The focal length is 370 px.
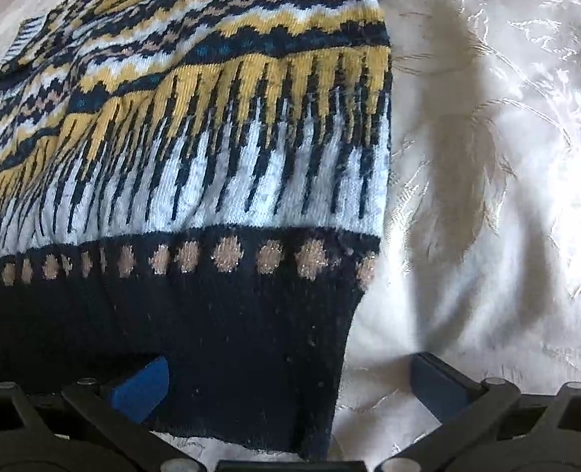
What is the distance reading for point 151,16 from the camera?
247 mm

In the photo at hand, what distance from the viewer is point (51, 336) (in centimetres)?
16.6

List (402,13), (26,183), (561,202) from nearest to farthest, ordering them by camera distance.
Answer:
(561,202) < (402,13) < (26,183)

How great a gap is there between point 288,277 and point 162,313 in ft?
0.185

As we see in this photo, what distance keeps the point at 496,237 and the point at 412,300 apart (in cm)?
3.9

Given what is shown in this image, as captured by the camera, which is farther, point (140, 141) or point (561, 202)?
point (140, 141)

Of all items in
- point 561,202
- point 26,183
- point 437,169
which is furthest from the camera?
point 26,183

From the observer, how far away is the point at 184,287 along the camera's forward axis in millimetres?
144

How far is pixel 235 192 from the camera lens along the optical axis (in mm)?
148

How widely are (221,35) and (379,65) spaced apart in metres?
0.092

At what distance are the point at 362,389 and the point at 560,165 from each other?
119 mm

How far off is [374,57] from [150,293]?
0.481 feet

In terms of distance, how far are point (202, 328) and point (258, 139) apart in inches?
3.22

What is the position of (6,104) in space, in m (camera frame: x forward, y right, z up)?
(0.302, -0.309, 0.153)

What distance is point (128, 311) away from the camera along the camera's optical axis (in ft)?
0.493

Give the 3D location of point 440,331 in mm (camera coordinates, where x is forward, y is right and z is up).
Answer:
(127, 56, -35)

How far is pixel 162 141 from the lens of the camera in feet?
0.548

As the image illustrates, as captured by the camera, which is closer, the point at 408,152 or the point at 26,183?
the point at 408,152

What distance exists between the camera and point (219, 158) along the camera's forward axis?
0.158 metres

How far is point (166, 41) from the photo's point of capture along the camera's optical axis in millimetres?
224

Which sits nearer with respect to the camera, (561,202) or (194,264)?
(561,202)

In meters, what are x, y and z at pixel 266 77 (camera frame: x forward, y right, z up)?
(0.169, -0.012, 0.077)

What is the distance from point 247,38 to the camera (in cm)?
18.3
